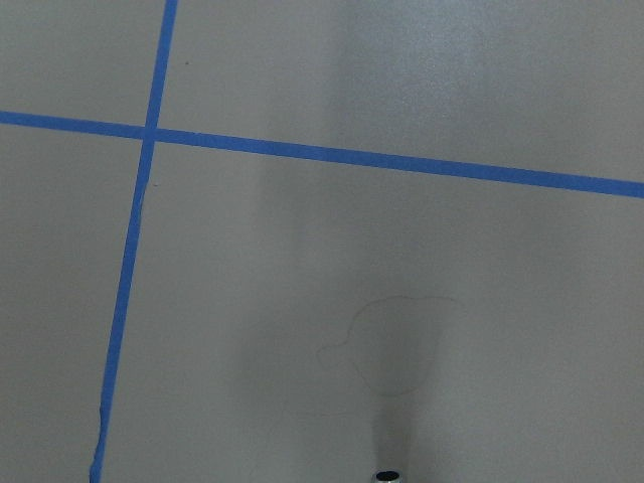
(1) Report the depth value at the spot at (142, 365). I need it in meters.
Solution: Roughly 0.353 meters
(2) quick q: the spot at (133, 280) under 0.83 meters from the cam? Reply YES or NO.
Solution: YES
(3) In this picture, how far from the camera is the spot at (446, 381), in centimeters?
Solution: Roughly 32.4 centimeters
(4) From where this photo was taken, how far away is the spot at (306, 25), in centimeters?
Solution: Roughly 34.5 centimeters
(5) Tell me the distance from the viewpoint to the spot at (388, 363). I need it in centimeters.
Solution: Roughly 32.9 centimeters
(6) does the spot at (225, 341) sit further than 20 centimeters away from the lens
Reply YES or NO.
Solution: YES
